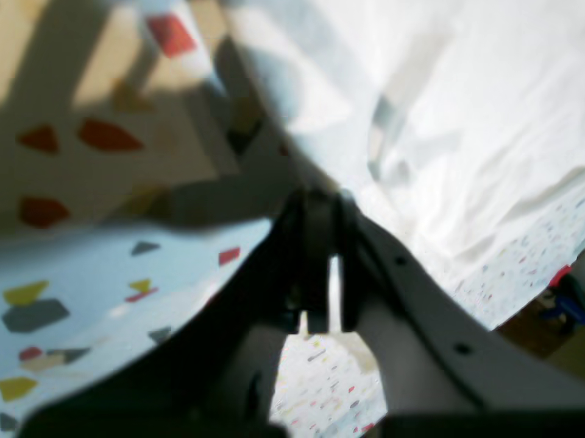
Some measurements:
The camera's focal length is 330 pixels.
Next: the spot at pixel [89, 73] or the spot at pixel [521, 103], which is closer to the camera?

The spot at pixel [89, 73] is closest.

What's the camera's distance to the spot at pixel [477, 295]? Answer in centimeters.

35.1 cm or so.

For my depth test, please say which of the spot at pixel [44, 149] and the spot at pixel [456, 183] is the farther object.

My answer is the spot at pixel [456, 183].

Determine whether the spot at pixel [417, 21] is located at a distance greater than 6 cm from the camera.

yes

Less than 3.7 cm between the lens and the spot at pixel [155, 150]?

no

